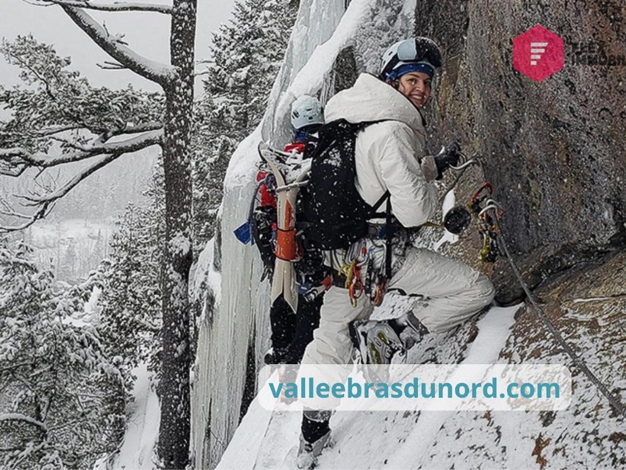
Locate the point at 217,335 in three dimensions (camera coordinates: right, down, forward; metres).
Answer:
(-1.65, 1.73, 10.26)

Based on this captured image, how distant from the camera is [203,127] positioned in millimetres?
20622

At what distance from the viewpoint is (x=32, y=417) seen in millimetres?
15242

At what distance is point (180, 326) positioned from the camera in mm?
8647

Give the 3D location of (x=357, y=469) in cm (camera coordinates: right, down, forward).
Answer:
(26, 136, 345)

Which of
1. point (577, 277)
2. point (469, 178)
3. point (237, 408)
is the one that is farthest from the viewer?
point (237, 408)

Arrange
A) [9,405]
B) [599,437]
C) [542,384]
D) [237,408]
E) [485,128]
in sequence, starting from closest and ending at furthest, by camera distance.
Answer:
[599,437] → [542,384] → [485,128] → [237,408] → [9,405]

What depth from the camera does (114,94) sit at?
349 inches

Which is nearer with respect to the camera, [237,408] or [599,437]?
[599,437]

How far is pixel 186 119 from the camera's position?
335 inches

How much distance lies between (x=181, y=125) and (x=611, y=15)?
6.51 meters

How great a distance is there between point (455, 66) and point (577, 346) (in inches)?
130

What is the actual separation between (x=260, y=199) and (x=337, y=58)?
3.11 m

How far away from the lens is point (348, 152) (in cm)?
317

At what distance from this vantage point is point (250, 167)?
8.71 metres

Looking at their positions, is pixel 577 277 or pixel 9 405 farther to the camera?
pixel 9 405

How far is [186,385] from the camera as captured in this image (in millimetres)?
8694

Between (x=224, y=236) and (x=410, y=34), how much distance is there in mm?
4766

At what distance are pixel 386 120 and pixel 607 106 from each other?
116 cm

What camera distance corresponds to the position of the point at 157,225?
2388 cm

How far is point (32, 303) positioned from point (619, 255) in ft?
49.1

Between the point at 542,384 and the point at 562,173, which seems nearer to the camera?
the point at 542,384

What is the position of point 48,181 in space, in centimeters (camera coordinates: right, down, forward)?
(-460, -94, 1034)
